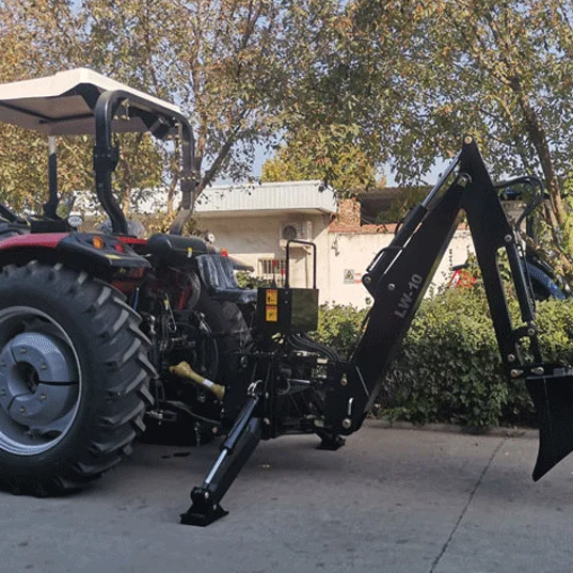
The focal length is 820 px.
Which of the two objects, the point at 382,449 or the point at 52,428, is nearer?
the point at 52,428

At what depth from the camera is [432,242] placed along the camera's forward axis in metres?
4.93

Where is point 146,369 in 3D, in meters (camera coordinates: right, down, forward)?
(-0.85, 0.51, 5.03)

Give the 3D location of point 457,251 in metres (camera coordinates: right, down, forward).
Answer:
(3.00, -0.62, 14.39)

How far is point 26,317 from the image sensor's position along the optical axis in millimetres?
5275

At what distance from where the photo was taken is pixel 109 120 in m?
5.32

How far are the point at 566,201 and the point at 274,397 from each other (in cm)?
445

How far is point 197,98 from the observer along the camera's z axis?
8.98 m

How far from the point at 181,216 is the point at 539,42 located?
12.0 feet

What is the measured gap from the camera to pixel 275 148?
29.1 feet

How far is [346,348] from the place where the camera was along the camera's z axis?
7183 mm

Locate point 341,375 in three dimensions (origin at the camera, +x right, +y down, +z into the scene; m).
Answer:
(0.34, 0.55, 5.08)

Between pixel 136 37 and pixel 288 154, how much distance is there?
2.11 m

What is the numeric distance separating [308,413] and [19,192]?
20.0 feet

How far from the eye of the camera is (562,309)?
685 cm

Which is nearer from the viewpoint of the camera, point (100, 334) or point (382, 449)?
point (100, 334)

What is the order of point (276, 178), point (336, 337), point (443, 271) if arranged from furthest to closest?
point (276, 178)
point (443, 271)
point (336, 337)

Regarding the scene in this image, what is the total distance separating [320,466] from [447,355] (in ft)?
5.56

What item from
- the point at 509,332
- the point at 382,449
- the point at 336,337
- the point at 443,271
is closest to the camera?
the point at 509,332

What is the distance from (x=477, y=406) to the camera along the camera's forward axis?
674cm

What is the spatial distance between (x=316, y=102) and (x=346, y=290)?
13.4m

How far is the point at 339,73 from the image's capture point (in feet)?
26.0

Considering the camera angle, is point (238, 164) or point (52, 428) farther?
point (238, 164)
